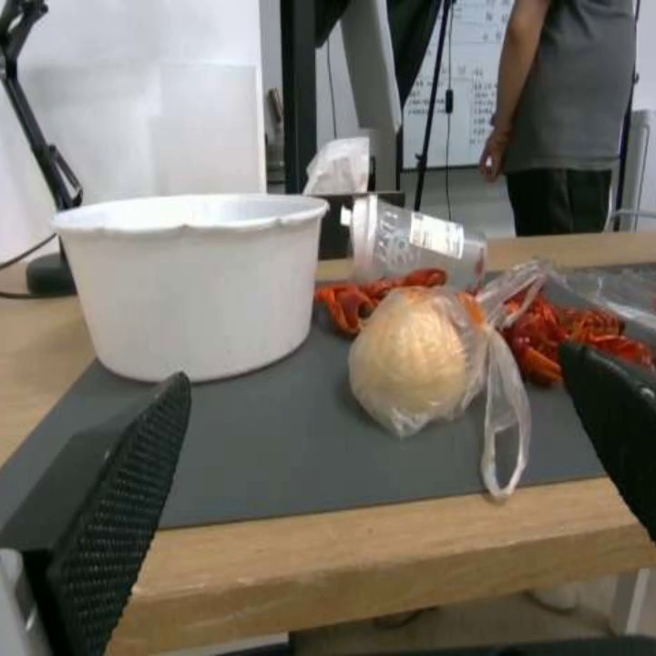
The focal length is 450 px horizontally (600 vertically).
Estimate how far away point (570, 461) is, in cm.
26.8
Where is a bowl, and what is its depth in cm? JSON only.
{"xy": [189, 282], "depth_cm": 32.5}
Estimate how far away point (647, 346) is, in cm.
34.1
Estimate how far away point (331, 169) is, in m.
0.754
